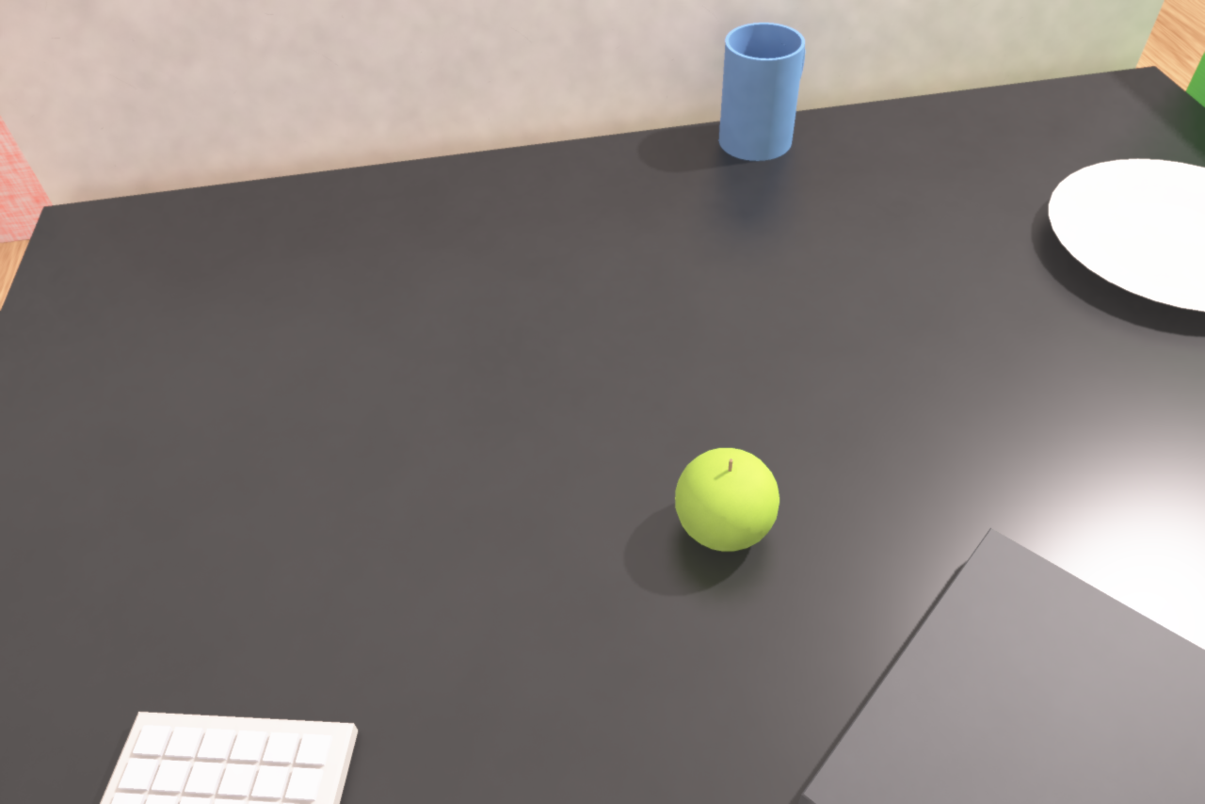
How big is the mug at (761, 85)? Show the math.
True size ≈ 13.1 cm
Edges: (757, 160), (766, 22)
Size in pixels = sqrt((766 - 757)^2 + (160 - 22)^2) = 138 px
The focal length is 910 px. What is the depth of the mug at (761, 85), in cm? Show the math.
Distance from the camera = focal length * true size / size in pixels = 910 * 13.1 / 138 = 86.4 cm
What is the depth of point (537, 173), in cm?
91.1
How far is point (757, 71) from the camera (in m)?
0.842
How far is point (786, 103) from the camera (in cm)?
87.2
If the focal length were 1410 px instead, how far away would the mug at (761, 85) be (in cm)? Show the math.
Distance from the camera = focal length * true size / size in pixels = 1410 * 13.1 / 138 = 133.8 cm
